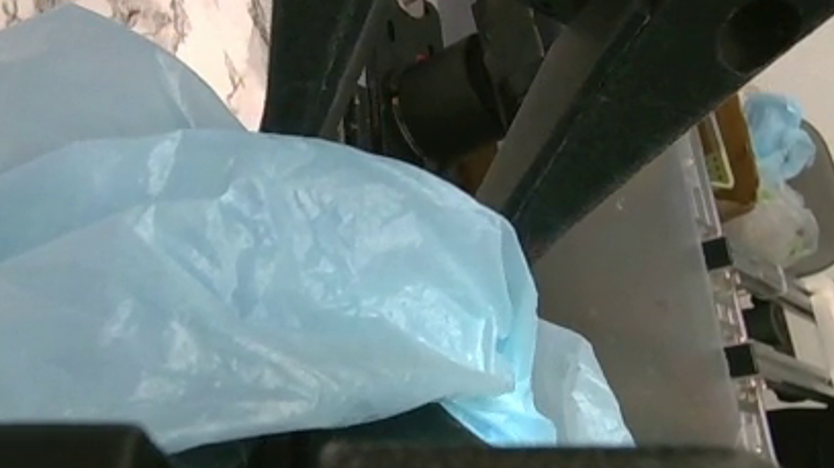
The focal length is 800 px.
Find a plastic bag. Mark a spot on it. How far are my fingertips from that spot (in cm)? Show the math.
Where the fingertips would meet: pixel (316, 300), depth ~ 14.9 cm
Plastic bag: pixel (783, 148), depth ~ 138.8 cm
Forward = object depth - fingertip depth = 138.8 - 14.9 = 123.9 cm
Right of the fingertips ~ 76.2 cm
Down from the fingertips ~ -10.9 cm
Distance = sqrt(forward**2 + right**2 + down**2) = sqrt(123.9**2 + 76.2**2 + (-10.9)**2) = 145.9 cm
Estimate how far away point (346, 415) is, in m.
0.080
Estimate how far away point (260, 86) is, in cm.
41.0
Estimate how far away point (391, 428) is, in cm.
8.0
